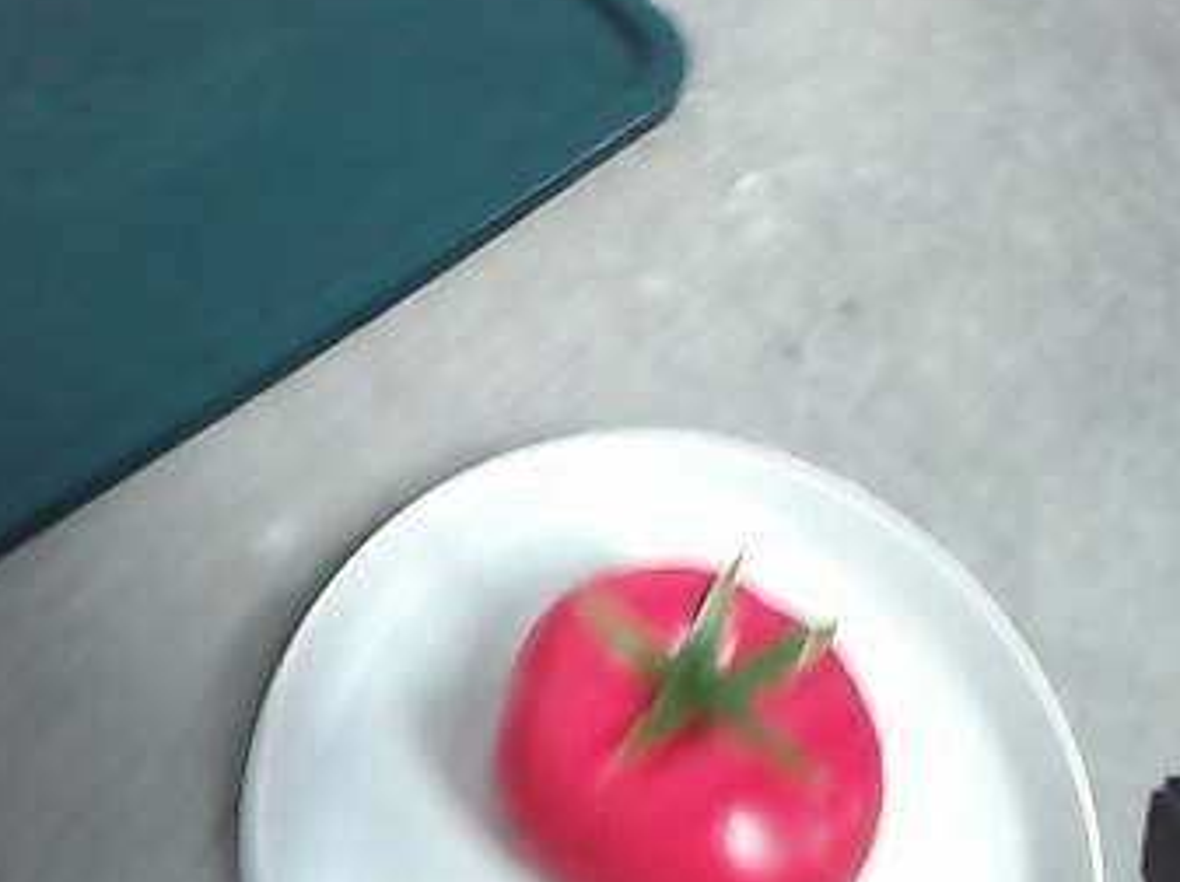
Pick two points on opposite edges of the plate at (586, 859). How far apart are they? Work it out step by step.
Real size ≈ 18.9 cm
Edge pixels: (243, 859), (1097, 859)
Apparent size = 1097 - 243 = 854 px
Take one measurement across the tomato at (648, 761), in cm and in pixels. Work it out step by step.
Real size ≈ 7.5 cm
Edge pixels: (495, 767), (876, 754)
Apparent size = √((876 - 495)² + (767 - 754)²) = 381 px
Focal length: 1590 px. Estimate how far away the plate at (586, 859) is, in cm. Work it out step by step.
Distance from the camera = focal length × real size / apparent size = 1590 × 18.9 / 854 = 35.2 cm
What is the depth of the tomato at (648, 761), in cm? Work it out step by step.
Distance from the camera = focal length × real size / apparent size = 1590 × 7.5 / 381 = 31.3 cm
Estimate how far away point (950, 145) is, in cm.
47.8
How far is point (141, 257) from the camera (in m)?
0.403
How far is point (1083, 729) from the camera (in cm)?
39.2
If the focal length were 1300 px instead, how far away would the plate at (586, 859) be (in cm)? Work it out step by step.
Distance from the camera = focal length × real size / apparent size = 1300 × 18.9 / 854 = 28.8 cm
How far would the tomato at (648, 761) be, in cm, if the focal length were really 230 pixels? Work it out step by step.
Distance from the camera = focal length × real size / apparent size = 230 × 7.5 / 381 = 4.5 cm
